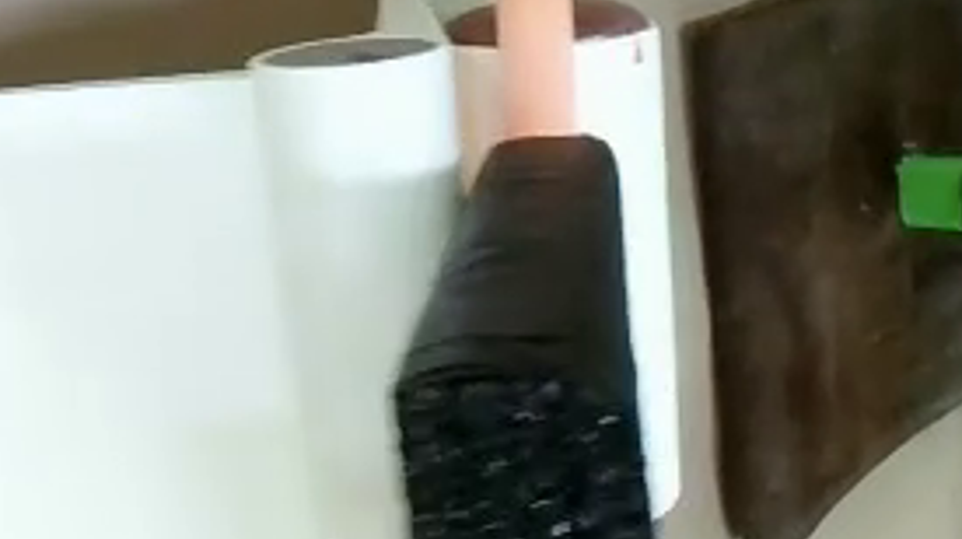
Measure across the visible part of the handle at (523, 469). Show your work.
Actual size ≈ 2.0 cm
Edge pixels: (403, 481), (640, 458)
Size in pixels = √((640 − 403)² + (481 − 458)²) = 238 px
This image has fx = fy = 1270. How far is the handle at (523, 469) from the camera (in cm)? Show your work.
Depth = focal length × actual size / size in pixels = 1270 × 2.0 / 238 = 10.7 cm
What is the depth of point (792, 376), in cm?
36.7
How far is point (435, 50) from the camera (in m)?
0.156
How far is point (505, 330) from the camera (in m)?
0.109
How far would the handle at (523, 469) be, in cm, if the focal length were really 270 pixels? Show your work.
Depth = focal length × actual size / size in pixels = 270 × 2.0 / 238 = 2.3 cm
